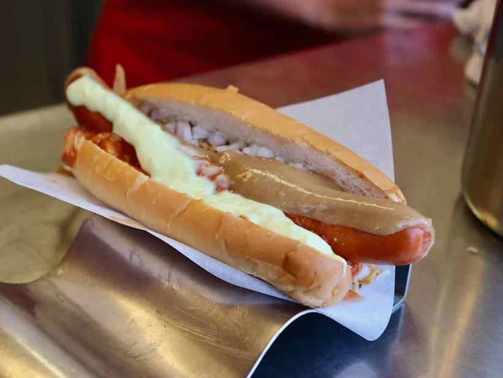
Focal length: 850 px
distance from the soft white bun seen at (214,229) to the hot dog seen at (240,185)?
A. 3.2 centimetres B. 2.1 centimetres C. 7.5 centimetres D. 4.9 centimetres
A
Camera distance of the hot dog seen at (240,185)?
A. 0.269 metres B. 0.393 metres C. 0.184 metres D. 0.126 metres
B
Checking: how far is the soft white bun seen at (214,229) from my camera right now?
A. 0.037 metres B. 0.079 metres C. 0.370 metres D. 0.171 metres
C
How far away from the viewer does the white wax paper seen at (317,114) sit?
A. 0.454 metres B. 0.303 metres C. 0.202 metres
A
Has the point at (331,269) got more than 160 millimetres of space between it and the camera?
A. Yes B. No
A
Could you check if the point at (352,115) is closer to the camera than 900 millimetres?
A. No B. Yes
B
